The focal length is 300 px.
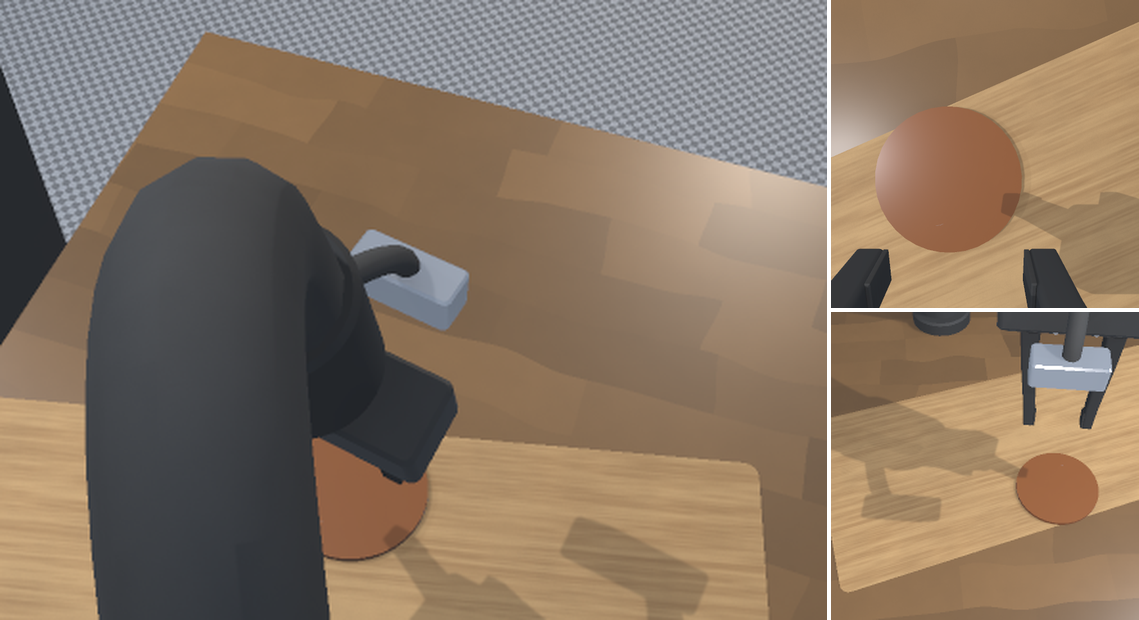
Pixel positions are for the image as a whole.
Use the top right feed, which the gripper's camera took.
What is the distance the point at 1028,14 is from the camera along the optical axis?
0.194 m

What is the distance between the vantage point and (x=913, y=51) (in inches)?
7.71

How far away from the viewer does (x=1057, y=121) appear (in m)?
0.197

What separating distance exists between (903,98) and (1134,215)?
0.570 feet

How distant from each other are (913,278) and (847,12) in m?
0.183

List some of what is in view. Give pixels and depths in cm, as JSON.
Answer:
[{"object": "coaster", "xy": [948, 179], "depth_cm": 19.5}]

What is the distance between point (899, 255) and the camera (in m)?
0.201

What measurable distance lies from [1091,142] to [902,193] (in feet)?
0.427

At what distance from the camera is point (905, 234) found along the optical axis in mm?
197

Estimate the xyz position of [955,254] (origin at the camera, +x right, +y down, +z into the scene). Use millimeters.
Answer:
(-20, 68, 201)

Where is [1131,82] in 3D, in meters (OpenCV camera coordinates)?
(0.097, -0.047, 0.195)

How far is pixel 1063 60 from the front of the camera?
0.195m

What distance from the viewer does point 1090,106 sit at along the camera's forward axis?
0.643 ft

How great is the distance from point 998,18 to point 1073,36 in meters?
0.051

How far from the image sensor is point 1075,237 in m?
0.200
